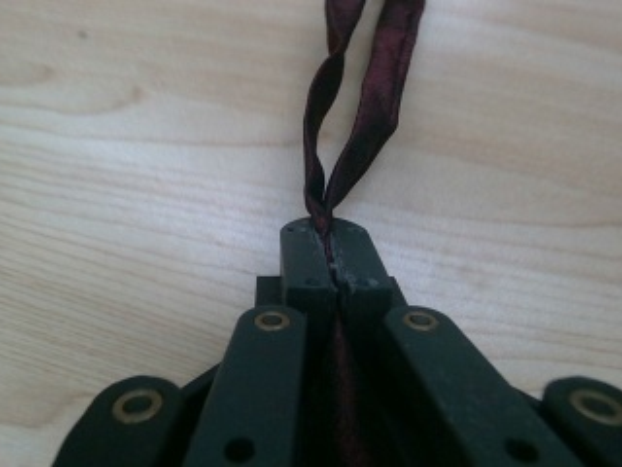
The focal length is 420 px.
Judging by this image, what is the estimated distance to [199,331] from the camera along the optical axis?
0.124m

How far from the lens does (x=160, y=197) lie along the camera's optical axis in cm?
13.3

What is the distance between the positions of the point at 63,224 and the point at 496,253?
0.446 feet

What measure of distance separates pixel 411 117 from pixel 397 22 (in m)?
0.030

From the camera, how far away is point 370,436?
0.072 metres

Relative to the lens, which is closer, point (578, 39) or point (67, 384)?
point (67, 384)

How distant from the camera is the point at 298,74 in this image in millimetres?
144

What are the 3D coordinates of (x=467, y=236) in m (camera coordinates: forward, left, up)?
(0.134, -0.048, -0.001)

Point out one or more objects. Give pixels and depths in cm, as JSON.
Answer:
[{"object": "dark red ribbon", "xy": [362, 107], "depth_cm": 11.9}]

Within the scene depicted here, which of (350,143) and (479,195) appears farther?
(479,195)

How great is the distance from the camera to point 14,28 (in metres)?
0.143

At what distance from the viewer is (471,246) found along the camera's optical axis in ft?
0.436

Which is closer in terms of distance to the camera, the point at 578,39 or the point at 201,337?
the point at 201,337

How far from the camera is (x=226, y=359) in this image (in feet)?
0.205

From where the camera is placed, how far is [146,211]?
13.2 cm

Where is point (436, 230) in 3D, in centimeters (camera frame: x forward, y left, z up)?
(13.4, -3.9, 0.1)

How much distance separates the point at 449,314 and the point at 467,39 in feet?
0.308
